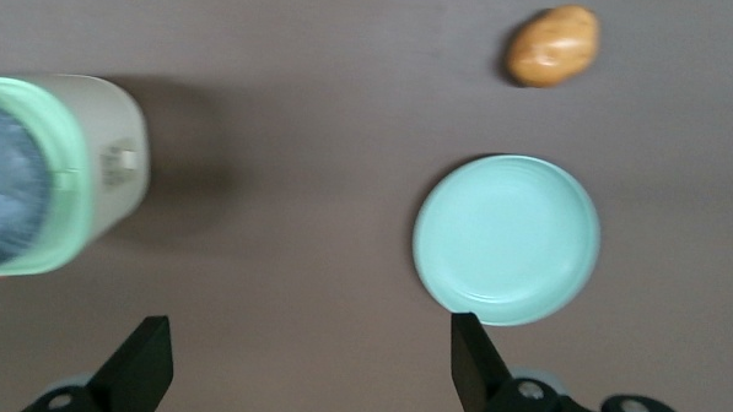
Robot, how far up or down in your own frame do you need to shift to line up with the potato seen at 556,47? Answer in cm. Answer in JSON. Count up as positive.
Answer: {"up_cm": 11.0}
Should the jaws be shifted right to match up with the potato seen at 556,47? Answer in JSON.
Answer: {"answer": true}
